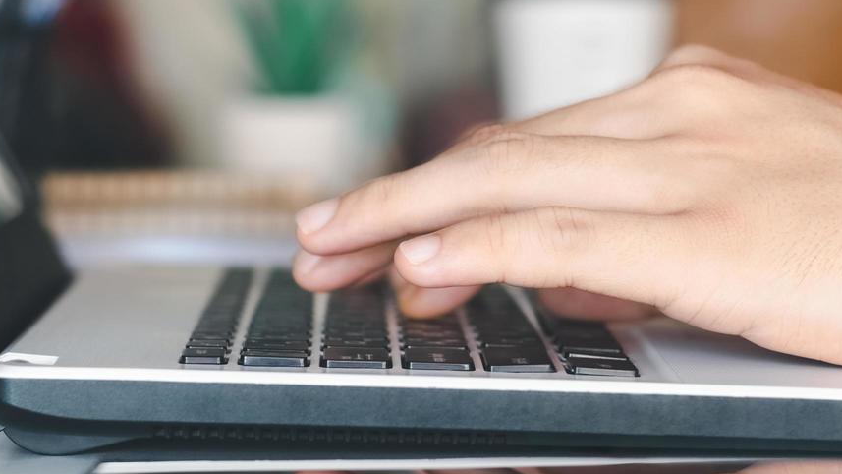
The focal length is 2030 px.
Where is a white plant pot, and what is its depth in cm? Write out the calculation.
Location: (293, 139)
Opposite edges: (220, 127), (359, 149)
Apparent size = sqrt((359 - 220)^2 + (149 - 127)^2) = 141 px
Real size ≈ 6.7 cm
Distance from the camera = focal length * real size / apparent size = 2030 * 6.7 / 141 = 96.5 cm
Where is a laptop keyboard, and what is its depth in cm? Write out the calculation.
Location: (392, 333)
Opposite edges: (197, 325), (622, 351)
Apparent size = sqrt((622 - 197)^2 + (351 - 325)^2) = 426 px
Real size ≈ 11.5 cm
Distance from the camera = focal length * real size / apparent size = 2030 * 11.5 / 426 = 54.8 cm
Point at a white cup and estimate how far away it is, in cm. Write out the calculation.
Location: (576, 41)
Opposite edges: (497, 65), (671, 13)
Apparent size = sqrt((671 - 497)^2 + (65 - 13)^2) = 182 px
Real size ≈ 7.8 cm
Distance from the camera = focal length * real size / apparent size = 2030 * 7.8 / 182 = 87.0 cm
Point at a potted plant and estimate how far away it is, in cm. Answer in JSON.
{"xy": [296, 79], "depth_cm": 98.7}
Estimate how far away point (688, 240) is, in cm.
53.8
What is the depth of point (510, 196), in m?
0.552
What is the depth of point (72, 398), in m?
0.503
